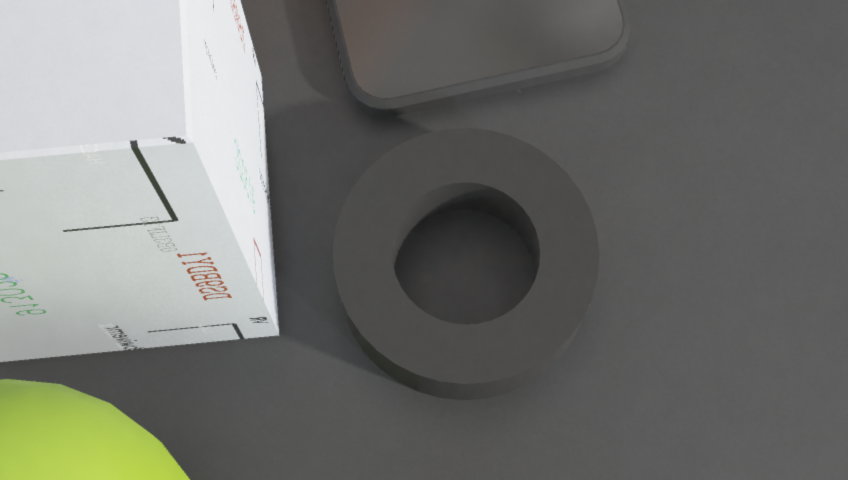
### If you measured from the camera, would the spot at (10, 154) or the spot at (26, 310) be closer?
the spot at (10, 154)

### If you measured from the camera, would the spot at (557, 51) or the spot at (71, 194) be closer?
the spot at (71, 194)

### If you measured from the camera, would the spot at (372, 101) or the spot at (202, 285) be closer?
the spot at (202, 285)

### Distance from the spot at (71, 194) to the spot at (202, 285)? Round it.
0.06 m

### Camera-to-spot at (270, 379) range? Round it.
0.31 m

